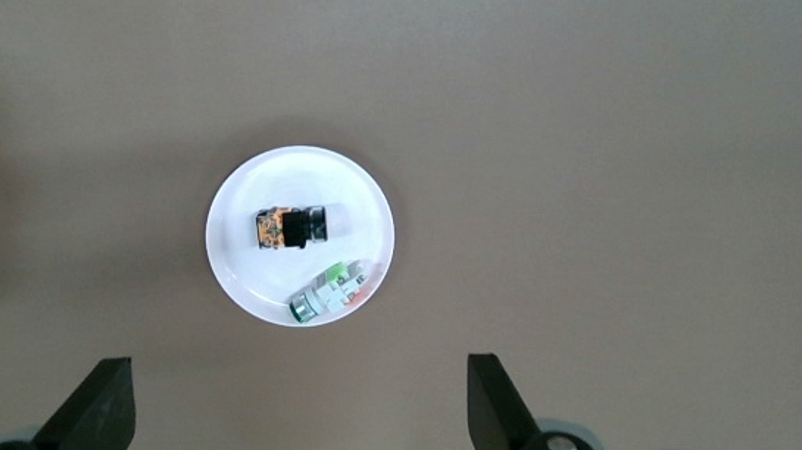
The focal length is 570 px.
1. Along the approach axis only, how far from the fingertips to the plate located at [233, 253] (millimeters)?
403 mm
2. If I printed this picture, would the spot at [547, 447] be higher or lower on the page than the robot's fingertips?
lower
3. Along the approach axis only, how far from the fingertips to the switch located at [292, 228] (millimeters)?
372 mm
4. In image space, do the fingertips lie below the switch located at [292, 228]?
yes
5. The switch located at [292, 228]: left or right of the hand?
left
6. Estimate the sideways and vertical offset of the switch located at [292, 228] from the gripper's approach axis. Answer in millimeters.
left 28 mm; down 49 mm
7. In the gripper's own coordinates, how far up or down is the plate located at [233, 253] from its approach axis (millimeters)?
down 82 mm
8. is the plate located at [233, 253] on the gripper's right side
no
